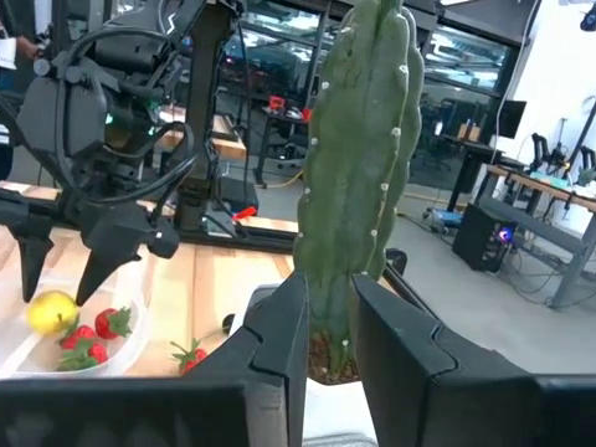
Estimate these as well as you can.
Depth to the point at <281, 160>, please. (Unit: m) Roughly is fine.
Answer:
~4.76 m
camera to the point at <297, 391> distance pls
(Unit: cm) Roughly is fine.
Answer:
~7 cm
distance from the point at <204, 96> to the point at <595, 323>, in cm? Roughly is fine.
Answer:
~341 cm
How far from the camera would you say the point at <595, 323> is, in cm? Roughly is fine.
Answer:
~293 cm
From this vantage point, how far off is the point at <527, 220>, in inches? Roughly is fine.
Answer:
~132 in
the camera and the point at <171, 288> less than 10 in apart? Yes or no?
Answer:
no
